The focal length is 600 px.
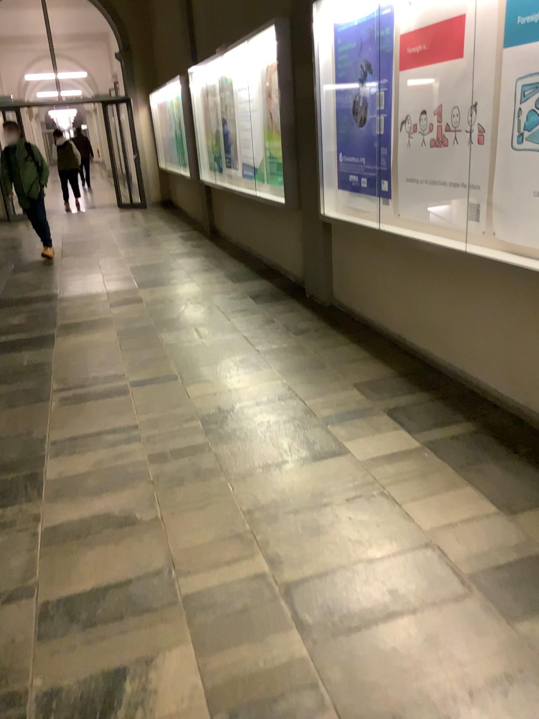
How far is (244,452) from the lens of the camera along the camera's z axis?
278 cm

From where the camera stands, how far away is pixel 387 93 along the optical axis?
3523mm

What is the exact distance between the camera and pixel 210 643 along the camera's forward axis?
1.74 meters

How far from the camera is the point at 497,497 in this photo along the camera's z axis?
232 cm

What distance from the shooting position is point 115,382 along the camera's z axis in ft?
12.1

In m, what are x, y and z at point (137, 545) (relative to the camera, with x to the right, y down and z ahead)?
(-0.48, 0.71, 2.19)

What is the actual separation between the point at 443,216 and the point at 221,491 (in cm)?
183

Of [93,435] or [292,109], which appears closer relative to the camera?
[93,435]

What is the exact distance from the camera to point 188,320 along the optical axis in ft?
15.4

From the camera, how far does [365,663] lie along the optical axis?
164cm

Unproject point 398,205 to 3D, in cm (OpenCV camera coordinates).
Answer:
(78, -88, 356)

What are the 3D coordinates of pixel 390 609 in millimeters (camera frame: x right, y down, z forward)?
(371, 785, 1817)

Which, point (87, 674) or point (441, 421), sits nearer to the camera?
point (87, 674)

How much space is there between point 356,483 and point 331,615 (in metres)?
0.74

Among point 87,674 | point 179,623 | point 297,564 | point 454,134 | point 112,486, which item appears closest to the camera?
point 87,674

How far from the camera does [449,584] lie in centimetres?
190

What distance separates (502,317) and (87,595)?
7.16ft

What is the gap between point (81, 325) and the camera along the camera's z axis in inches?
188

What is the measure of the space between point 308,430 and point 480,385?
36.6 inches

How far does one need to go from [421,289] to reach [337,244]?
1191 mm

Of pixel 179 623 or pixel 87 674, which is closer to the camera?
pixel 87 674

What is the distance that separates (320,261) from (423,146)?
5.52 ft

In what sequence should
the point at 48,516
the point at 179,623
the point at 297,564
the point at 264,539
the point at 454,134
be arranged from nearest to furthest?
the point at 179,623, the point at 297,564, the point at 264,539, the point at 48,516, the point at 454,134
